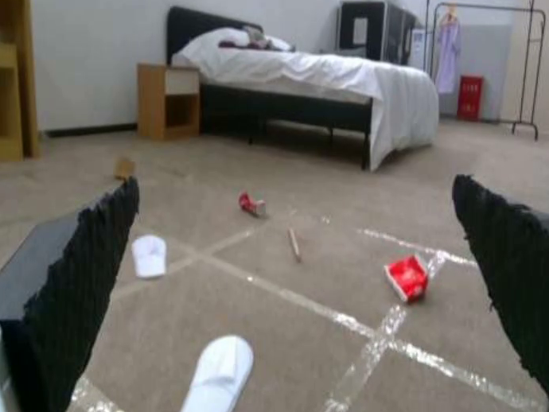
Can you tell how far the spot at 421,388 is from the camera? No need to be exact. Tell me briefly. The depth is 81 centimetres.
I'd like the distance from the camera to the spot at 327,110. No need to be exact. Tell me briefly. I'd estimate 272 centimetres.
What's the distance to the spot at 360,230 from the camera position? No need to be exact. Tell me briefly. It's about 160 centimetres away.
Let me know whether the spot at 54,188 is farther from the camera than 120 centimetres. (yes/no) Yes
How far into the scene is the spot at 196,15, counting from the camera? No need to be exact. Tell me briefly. It's about 369 centimetres away.
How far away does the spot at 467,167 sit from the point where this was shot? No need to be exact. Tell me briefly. 290 centimetres.
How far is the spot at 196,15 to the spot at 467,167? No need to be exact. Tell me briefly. Just about 261 centimetres.
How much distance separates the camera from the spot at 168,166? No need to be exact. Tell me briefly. 231 centimetres from the camera.
